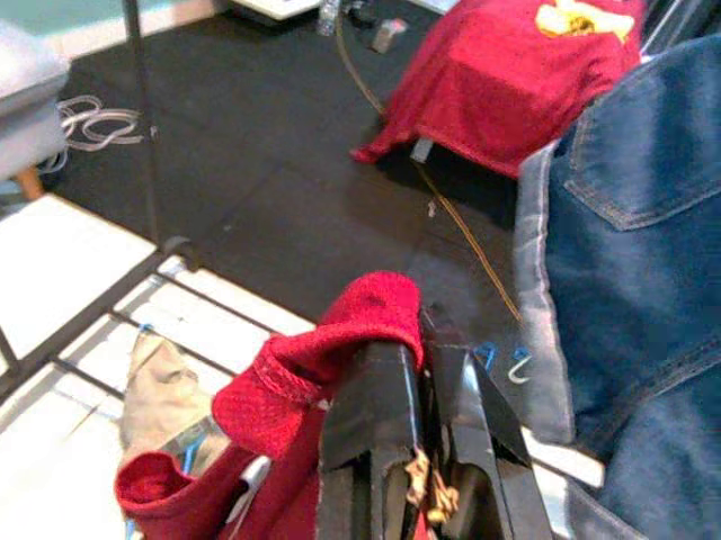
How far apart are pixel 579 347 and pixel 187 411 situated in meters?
0.579

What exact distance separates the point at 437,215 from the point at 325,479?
1.217 m

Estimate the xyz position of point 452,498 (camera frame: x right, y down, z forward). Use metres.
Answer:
(0.014, 0.034, 0.066)

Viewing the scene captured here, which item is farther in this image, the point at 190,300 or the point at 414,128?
the point at 414,128

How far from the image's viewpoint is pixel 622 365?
257 millimetres

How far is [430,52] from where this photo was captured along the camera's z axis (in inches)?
46.33

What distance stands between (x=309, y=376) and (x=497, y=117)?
114.6 centimetres

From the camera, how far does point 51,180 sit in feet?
3.463

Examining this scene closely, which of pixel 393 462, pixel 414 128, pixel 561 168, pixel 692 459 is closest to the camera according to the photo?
pixel 393 462

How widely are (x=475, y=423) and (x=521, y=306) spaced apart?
10.39 inches

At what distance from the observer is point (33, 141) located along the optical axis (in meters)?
0.906

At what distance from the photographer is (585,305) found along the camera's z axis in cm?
27.2

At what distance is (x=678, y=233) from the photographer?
0.777ft

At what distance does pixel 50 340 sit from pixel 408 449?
0.791m

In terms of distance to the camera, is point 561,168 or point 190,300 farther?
point 190,300

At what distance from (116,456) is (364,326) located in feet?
2.635

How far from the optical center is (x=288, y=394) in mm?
93

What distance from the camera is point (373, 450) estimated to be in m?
0.062

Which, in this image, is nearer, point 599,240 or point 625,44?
point 599,240

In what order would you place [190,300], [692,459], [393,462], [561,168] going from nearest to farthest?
[393,462]
[692,459]
[561,168]
[190,300]

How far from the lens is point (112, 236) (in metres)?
0.998

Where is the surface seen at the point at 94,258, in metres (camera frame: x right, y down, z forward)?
(-0.548, -0.012, 0.955)

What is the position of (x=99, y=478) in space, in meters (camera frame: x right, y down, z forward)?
(-0.391, 0.325, 0.697)
